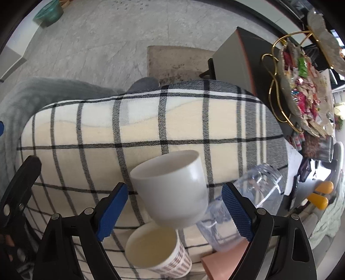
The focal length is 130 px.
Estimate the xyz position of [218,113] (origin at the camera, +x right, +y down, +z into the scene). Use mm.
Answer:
(57, -45, 162)

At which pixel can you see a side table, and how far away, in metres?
[247, 64], 0.268 metres

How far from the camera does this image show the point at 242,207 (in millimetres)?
73

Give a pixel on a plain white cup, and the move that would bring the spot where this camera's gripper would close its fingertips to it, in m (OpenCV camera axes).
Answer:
(172, 189), offset (-0.002, -0.006, -0.034)

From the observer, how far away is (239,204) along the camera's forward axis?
7.6 centimetres

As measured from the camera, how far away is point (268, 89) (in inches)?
10.72

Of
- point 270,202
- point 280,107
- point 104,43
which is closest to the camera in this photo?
point 270,202

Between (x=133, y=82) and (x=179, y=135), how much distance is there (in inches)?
22.59

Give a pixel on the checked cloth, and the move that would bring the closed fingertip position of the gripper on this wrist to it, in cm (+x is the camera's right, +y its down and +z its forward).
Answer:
[150, 129], offset (-2.8, -5.8, 2.1)

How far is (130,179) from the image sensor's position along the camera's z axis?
0.152 m

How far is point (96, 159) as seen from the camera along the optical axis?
14.3cm

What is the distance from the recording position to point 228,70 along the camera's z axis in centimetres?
37.1

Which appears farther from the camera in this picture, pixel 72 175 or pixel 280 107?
pixel 280 107

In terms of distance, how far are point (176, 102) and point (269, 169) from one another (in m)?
0.150

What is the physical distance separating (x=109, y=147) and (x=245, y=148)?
7.17 inches

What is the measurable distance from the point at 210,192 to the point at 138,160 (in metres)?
0.106

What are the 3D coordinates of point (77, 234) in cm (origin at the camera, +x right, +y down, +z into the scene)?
(-6.0, 5.3, 5.2)

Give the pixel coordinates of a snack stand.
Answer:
(301, 97)

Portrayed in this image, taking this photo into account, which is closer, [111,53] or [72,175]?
[72,175]

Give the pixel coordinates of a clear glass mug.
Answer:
[261, 186]

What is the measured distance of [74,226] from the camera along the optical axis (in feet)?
0.172

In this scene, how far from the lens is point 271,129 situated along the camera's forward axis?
0.594 feet

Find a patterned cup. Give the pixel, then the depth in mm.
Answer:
(157, 251), 114 mm
